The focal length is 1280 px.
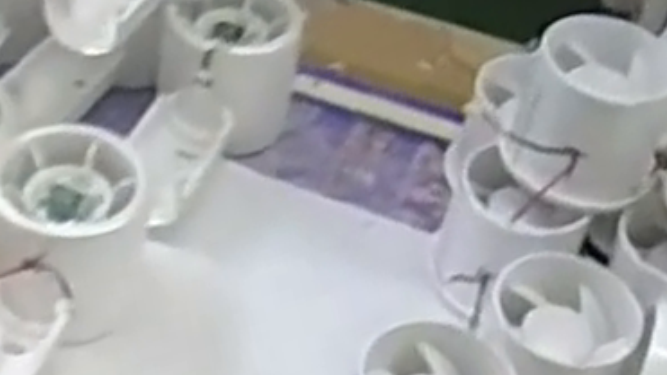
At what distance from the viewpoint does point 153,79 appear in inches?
21.75

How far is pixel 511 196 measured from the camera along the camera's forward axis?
0.488 metres

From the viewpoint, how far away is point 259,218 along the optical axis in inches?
20.70

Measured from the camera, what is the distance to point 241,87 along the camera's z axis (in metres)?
0.527

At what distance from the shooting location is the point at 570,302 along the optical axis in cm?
45.9

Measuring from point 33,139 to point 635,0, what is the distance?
0.274 meters

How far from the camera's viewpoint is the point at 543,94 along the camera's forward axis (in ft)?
1.526

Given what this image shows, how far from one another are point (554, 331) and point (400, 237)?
8.6 cm

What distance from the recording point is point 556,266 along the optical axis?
1.512 ft

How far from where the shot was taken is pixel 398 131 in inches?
22.69

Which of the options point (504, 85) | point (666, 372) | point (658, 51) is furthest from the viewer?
point (504, 85)

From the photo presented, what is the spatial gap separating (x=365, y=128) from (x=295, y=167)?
47mm

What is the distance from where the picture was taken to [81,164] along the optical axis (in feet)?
1.505

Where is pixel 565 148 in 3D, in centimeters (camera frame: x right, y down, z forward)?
(8.3, -1.4, 46.6)

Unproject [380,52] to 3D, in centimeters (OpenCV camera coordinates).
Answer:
(2.3, -6.7, 63.7)

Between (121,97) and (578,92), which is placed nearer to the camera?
(578,92)

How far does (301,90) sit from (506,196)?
0.458 feet

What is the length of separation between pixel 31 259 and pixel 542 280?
0.179m

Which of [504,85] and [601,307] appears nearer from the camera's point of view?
[601,307]

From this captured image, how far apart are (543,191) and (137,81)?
0.188 metres

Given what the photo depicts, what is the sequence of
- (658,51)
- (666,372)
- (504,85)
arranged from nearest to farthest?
(666,372)
(658,51)
(504,85)

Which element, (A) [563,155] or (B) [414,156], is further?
(B) [414,156]

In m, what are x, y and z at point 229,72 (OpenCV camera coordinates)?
(-0.043, -0.047, 0.523)
